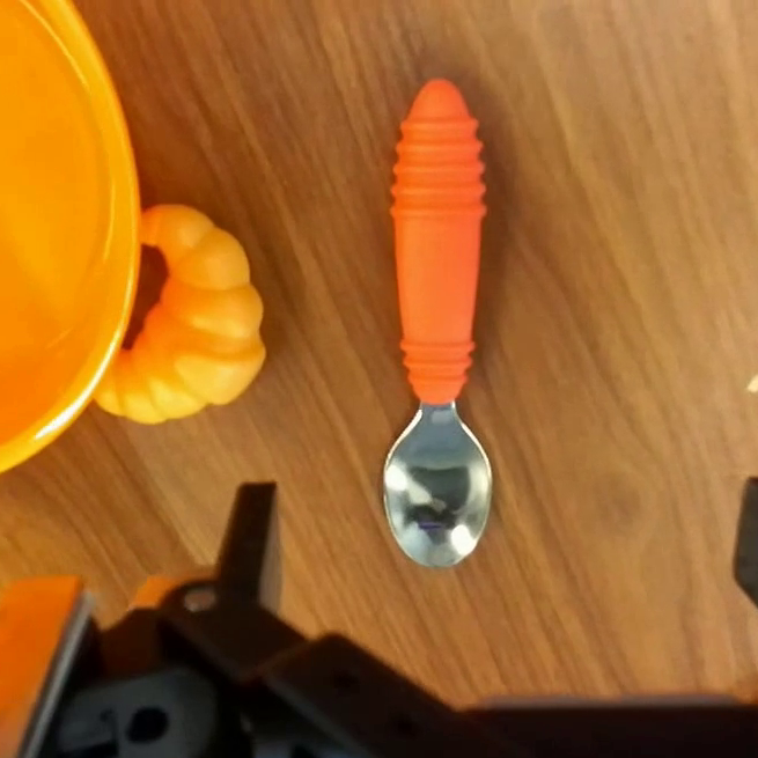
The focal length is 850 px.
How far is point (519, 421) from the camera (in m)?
0.255
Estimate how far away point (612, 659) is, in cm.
27.9
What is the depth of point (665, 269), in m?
0.233
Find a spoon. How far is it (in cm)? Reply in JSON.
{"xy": [438, 324], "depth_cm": 22.6}
